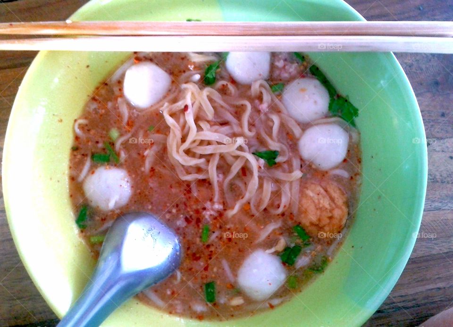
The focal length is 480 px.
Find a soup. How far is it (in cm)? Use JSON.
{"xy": [222, 172], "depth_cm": 24.1}
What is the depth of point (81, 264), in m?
0.230
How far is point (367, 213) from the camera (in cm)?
23.3
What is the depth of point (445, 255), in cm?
25.2
